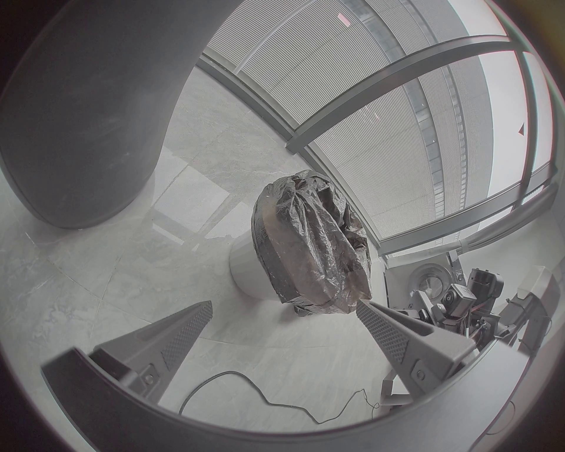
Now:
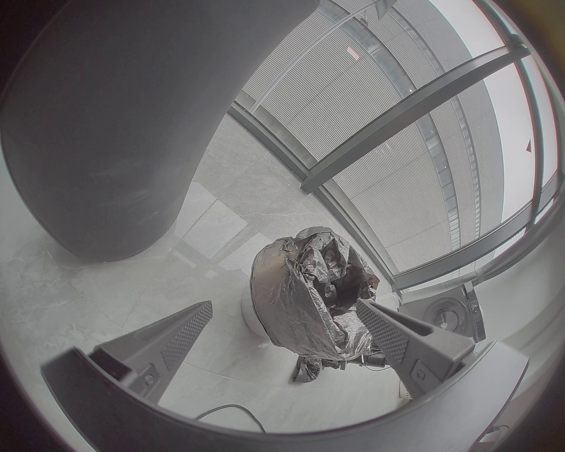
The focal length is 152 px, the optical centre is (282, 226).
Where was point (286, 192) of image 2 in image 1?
[270, 151]
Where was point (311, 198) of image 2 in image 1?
[297, 158]
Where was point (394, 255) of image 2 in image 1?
[380, 220]
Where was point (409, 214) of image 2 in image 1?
[395, 180]
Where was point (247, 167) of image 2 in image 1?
[228, 125]
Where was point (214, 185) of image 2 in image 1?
[193, 141]
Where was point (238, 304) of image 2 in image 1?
[225, 263]
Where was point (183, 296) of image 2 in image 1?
[165, 257]
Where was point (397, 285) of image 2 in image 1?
[383, 250]
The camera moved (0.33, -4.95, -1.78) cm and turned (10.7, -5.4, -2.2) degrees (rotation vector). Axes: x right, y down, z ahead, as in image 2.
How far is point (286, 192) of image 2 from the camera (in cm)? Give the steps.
Same point in image 1: (270, 151)
Lens distortion: small
Corrected for the turn = (270, 151) rotated by (-10.7, 5.4, 2.2) degrees = (287, 184)
Shift in y = 184 - 192 = -8 px, too small to triangulate
Depth by eye ~ 70.2 cm
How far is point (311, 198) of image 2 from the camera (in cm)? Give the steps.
Same point in image 1: (297, 158)
Lens distortion: small
Corrected for the turn = (297, 158) rotated by (-10.7, 5.4, 2.2) degrees = (312, 190)
Shift in y = 190 - 198 = -8 px, too small to triangulate
Depth by eye ~ 84.9 cm
